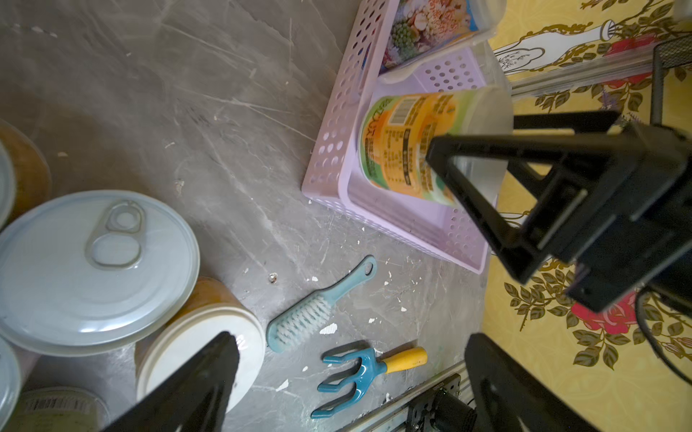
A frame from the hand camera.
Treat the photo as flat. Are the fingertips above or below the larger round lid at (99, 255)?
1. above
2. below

2. below

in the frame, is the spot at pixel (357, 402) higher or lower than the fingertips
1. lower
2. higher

1. lower

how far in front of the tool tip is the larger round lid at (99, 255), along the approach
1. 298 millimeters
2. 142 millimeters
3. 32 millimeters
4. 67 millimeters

3. 32 millimeters

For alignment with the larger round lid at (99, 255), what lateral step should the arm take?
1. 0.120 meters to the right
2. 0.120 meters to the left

2. 0.120 meters to the left

